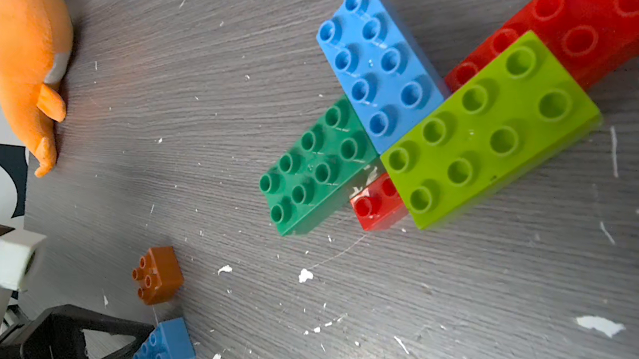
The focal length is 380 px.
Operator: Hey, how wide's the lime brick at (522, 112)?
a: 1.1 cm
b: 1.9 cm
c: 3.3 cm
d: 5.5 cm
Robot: c
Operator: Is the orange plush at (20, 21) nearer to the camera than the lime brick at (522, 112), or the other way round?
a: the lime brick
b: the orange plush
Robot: a
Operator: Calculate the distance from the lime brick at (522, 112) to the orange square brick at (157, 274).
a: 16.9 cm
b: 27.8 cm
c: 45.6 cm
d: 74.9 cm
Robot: b
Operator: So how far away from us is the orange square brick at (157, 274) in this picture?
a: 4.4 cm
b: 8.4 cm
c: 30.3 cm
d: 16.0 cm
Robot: c
